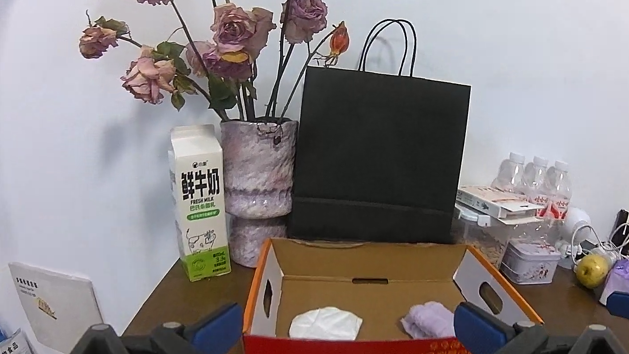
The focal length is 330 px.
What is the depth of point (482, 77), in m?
0.548
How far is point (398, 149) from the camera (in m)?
0.483
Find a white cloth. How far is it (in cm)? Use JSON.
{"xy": [326, 323], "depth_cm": 39.9}
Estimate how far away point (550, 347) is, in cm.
8.0
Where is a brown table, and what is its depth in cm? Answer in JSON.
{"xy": [183, 288], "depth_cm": 45.5}
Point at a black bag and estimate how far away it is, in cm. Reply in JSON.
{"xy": [378, 159], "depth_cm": 48.9}
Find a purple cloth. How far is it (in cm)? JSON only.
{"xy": [429, 320], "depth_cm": 37.7}
